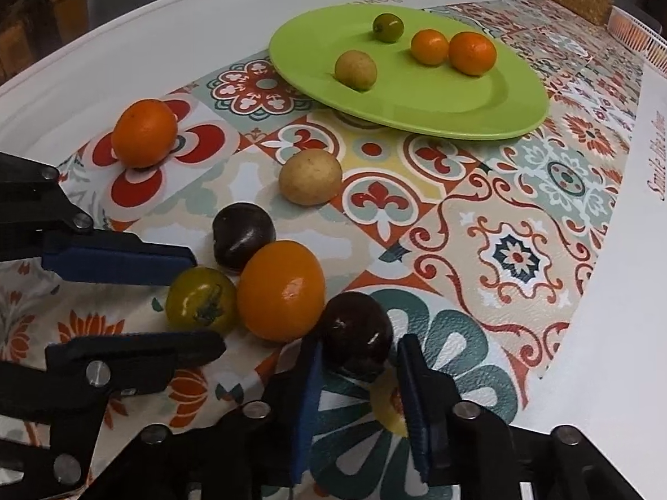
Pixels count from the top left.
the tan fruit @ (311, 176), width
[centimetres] Just about 2.9 centimetres.
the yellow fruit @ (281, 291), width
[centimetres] Just about 3.1 centimetres.
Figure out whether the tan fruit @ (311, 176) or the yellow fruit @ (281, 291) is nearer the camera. The yellow fruit is in front.
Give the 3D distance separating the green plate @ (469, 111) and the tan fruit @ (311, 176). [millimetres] roughly 135 millimetres
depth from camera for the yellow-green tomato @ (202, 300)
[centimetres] Around 11.2 centimetres.
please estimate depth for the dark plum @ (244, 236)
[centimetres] The depth is 13.0 centimetres.
